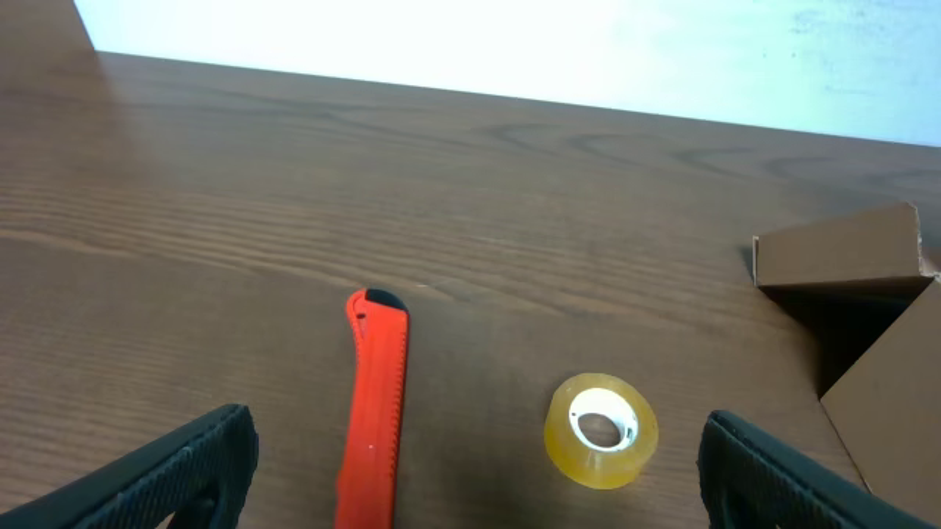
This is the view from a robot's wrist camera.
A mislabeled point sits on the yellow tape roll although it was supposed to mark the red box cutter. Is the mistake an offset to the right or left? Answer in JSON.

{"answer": "right"}

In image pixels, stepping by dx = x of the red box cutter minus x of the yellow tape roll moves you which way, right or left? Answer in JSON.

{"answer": "left"}

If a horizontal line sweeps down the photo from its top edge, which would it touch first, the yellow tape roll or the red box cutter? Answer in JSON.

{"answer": "the red box cutter"}

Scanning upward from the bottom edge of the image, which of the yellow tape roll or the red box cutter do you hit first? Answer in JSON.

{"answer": "the yellow tape roll"}

